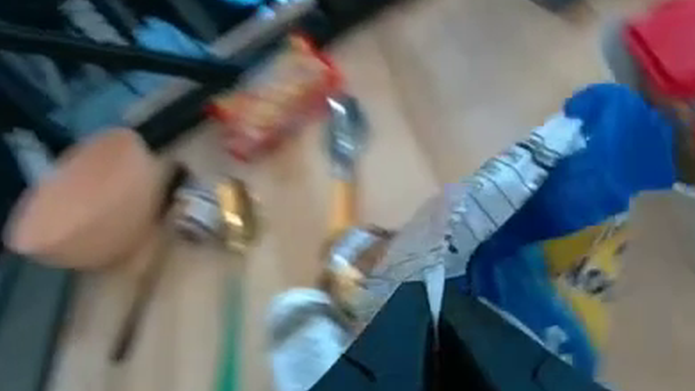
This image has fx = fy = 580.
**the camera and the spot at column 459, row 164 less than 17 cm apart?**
No.

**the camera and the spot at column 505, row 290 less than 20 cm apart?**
Yes.

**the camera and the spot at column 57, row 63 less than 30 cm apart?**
No.

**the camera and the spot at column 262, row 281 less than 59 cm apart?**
Yes.

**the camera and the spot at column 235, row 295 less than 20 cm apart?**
No.

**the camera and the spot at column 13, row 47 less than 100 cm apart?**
Yes.

